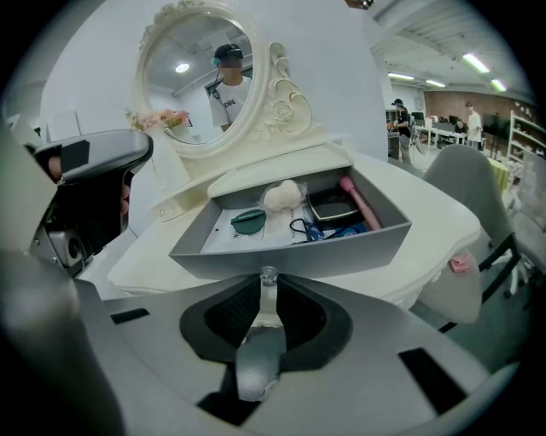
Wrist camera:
is there a white puff here
Answer yes or no.
=> Yes.
